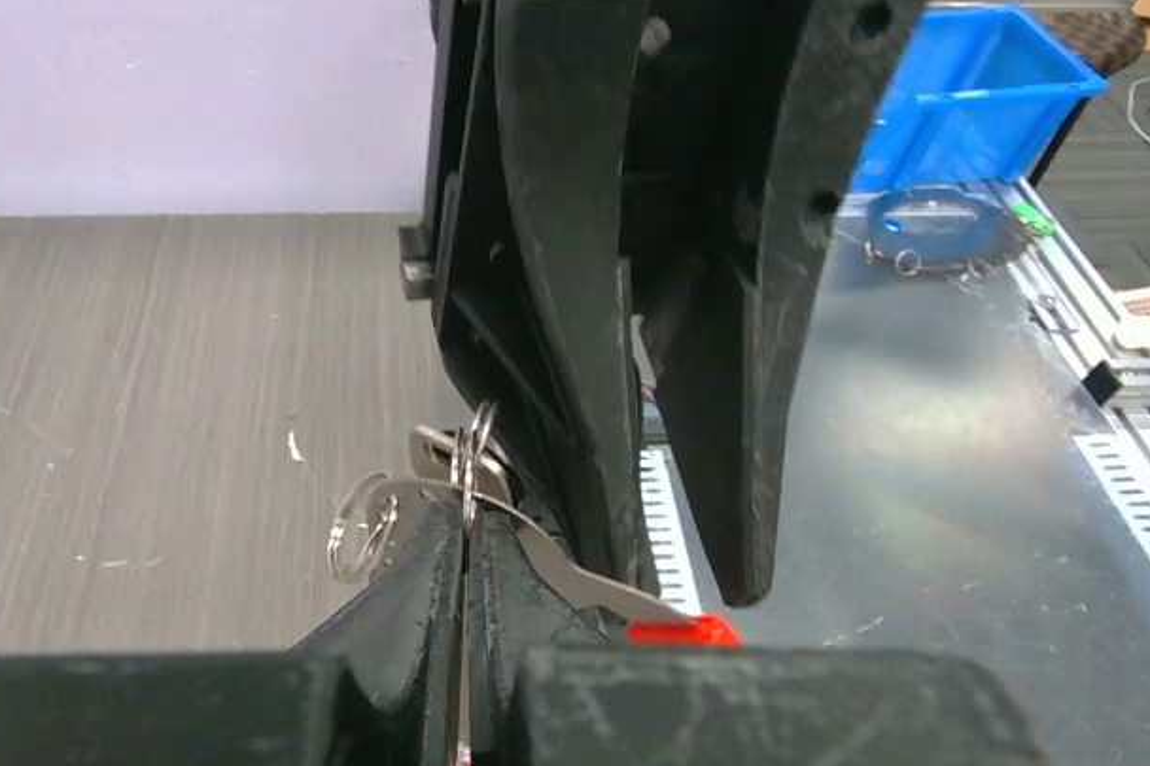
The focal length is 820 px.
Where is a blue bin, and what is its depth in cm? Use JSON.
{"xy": [995, 104], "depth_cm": 77.1}
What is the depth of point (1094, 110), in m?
2.534
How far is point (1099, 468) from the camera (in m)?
0.628
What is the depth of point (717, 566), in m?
0.175
